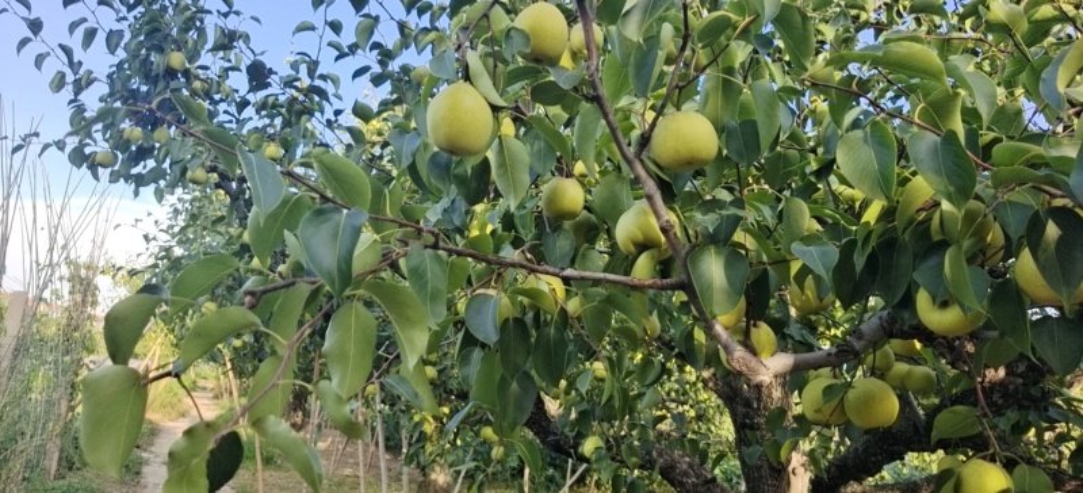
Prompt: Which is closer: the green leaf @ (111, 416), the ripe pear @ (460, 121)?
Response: The green leaf, it seems.

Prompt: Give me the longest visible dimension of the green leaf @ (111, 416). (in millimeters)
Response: 97 mm or so.

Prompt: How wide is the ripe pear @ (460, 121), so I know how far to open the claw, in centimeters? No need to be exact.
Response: Around 8 cm, I'd say.

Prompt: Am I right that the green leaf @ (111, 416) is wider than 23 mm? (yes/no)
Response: Yes

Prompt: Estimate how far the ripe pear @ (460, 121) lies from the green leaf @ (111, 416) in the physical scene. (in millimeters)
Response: Looks like 475 mm.

